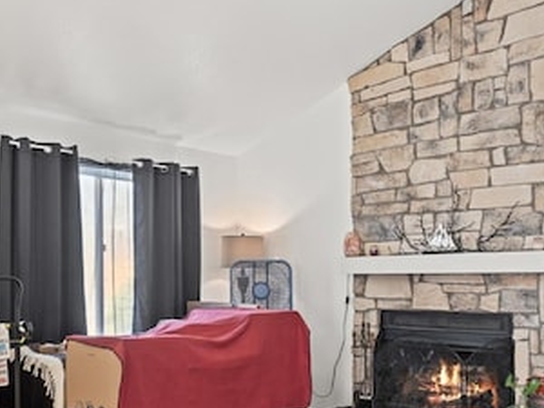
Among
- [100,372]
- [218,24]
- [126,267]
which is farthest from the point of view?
[126,267]

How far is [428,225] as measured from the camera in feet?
14.8

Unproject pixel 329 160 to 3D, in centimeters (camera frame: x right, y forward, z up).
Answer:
(48, 525, 35)

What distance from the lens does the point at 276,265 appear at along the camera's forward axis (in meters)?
5.41

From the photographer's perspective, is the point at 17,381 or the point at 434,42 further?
the point at 434,42

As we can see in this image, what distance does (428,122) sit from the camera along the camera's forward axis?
15.1 ft

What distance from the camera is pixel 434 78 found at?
462 centimetres

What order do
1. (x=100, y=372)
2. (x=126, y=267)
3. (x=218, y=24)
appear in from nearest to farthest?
1. (x=100, y=372)
2. (x=218, y=24)
3. (x=126, y=267)

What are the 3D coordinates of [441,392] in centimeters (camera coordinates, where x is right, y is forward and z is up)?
(121, 422, -134)

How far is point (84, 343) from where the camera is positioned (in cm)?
331

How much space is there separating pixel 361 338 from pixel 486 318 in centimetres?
104

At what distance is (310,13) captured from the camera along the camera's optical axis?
13.7 ft

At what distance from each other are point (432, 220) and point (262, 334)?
5.20 feet

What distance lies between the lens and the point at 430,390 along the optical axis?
4.28 meters

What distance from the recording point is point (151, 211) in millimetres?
5006

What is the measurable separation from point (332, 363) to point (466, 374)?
1266 millimetres

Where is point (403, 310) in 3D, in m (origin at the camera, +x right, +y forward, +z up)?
(0.99, 4.55, -0.81)

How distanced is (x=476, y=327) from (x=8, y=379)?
10.0ft

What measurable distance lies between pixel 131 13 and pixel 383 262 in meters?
2.41

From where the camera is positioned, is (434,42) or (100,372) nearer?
(100,372)

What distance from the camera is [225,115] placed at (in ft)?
16.9

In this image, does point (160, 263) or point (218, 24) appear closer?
point (218, 24)

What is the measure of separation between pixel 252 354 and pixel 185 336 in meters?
0.47
